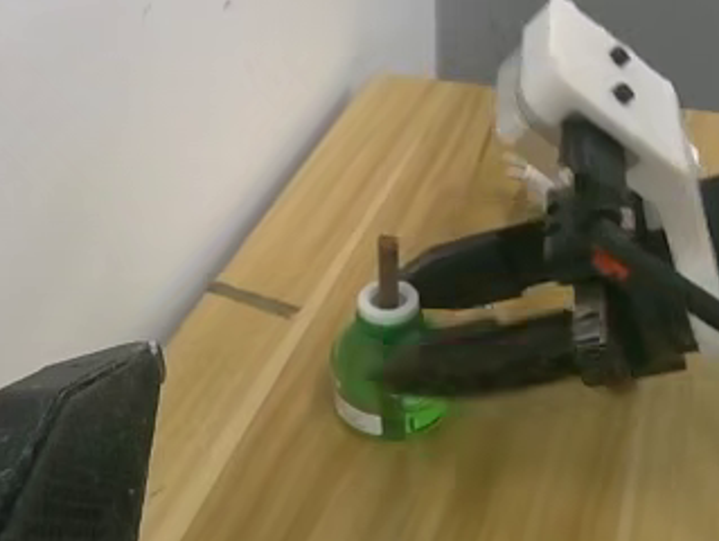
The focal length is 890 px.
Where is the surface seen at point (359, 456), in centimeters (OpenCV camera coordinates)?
(0.0, 6.5, 31.0)

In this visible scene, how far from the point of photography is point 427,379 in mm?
286

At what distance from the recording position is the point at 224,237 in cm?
43.3

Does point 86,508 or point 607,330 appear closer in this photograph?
point 86,508

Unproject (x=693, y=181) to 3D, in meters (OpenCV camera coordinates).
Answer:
(0.087, -0.023, 0.232)

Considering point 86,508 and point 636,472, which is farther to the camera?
point 636,472

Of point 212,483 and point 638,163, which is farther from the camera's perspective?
point 212,483

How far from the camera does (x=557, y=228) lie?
8.74 inches

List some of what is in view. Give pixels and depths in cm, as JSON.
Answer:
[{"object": "bottle", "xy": [386, 386], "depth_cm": 30.3}]

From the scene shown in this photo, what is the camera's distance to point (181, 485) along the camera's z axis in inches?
11.99

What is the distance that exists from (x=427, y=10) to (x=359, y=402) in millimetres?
464

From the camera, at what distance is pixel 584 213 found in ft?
0.706

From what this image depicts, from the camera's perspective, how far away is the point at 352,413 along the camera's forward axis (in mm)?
320

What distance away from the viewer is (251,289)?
0.397 m

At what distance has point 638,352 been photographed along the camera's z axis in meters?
0.251

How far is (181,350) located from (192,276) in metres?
0.054

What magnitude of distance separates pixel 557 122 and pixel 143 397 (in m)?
0.154

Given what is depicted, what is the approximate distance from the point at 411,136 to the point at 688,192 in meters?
0.282
